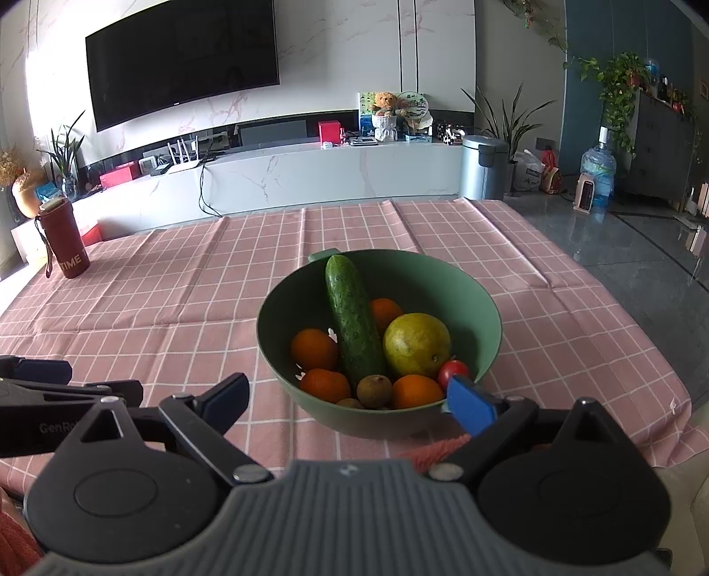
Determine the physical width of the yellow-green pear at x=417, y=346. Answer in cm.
about 6.0 cm
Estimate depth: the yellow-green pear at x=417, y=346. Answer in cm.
about 26.5 cm
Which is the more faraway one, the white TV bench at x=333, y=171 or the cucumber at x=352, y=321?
the white TV bench
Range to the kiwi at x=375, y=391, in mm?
about 244 mm
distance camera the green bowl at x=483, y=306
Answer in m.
about 0.278 m
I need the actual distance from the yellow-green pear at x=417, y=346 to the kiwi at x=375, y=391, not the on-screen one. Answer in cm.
about 5.2 cm
